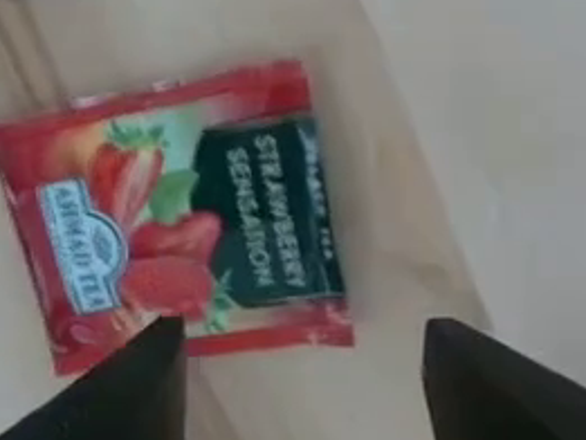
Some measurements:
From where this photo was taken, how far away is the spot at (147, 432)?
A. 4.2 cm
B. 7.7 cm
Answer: B.
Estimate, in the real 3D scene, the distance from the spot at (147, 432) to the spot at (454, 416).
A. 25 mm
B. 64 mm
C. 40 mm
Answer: C.
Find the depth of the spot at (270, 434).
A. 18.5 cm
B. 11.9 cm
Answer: A.
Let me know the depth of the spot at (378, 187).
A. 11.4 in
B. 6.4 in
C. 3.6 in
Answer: B.
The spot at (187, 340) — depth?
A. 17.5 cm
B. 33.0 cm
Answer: A.
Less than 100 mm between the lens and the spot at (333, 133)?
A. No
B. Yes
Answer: A.
